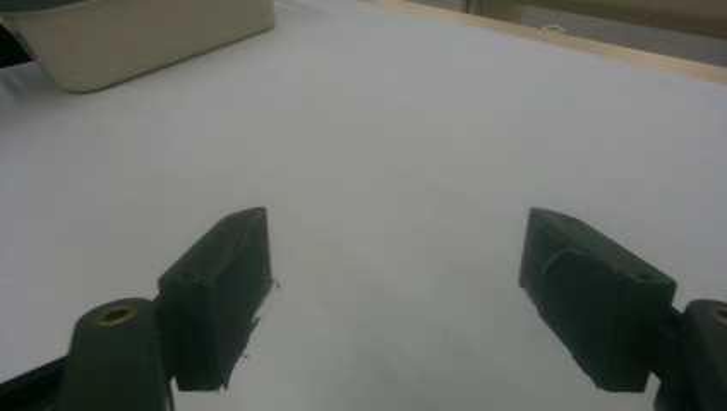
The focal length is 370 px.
Distance from camera to the spot at (21, 146) minus distance to the spot at (244, 177): what is it? Answer: Approximately 4.0 cm.
Please report the distance between the lens and the spot at (119, 57). Answer: Approximately 35.5 cm.
Quick one: depth of the spot at (105, 23)? Answer: Approximately 33.2 cm.
